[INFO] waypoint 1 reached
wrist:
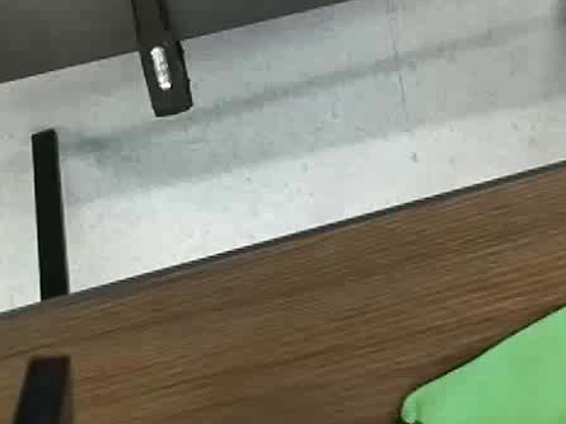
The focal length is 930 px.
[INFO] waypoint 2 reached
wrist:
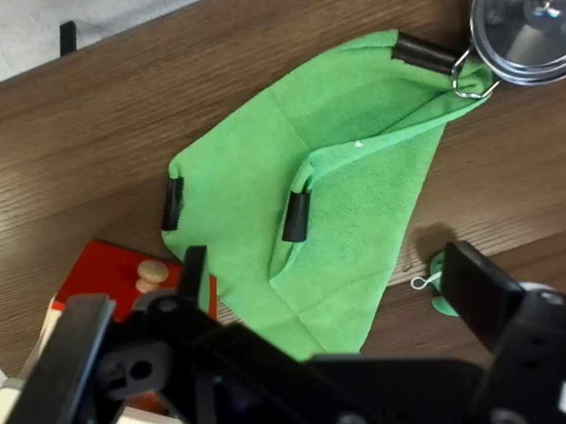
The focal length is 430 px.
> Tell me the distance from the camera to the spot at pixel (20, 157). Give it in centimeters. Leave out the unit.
34
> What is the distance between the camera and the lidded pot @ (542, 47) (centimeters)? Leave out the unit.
32
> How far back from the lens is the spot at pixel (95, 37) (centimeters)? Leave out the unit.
98
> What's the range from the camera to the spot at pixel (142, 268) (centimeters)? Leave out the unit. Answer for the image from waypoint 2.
32
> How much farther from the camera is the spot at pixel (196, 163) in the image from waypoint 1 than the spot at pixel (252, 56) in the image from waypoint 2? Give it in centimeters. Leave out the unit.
91
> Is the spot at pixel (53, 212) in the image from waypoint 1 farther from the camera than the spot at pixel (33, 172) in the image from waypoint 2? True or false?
True.
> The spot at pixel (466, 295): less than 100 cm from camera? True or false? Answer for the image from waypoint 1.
True.
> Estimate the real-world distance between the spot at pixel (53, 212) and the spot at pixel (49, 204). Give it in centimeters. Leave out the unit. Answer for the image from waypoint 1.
2
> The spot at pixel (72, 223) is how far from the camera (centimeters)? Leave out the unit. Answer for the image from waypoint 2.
37
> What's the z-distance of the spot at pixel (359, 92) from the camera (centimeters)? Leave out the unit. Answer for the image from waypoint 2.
34
